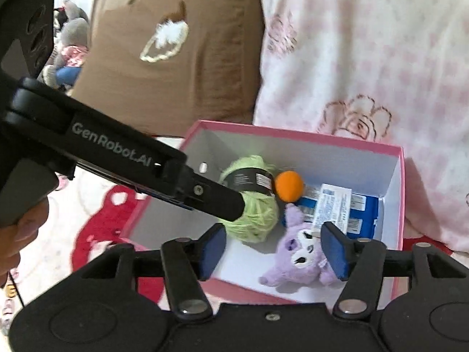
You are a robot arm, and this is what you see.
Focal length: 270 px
Q1. Pushing the pink box seen at column 401, row 192 rightward: does that bring it nearer the image centre?
A1. no

Q2. The pink box seen at column 401, row 192 would vanish from the frame earliest under a pan in which direction, right or left?
A2. left

